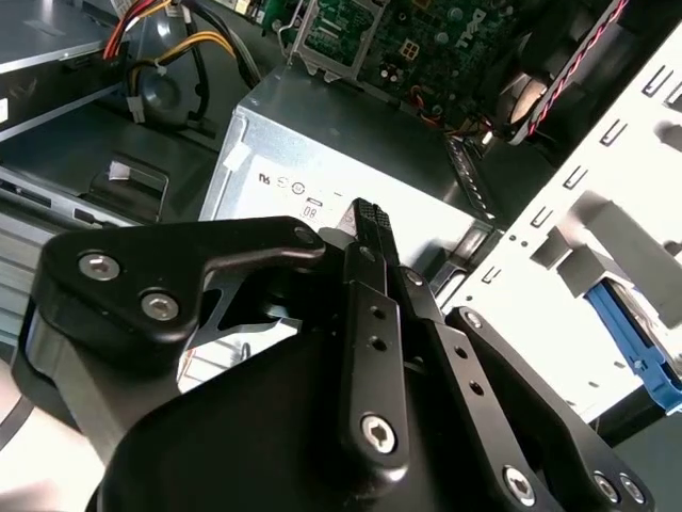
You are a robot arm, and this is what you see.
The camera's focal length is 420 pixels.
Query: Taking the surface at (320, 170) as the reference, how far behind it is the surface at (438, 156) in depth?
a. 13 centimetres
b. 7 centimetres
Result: b.
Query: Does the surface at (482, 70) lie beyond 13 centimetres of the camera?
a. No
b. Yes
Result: b.
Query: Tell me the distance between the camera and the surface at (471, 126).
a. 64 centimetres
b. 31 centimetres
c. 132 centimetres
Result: b.
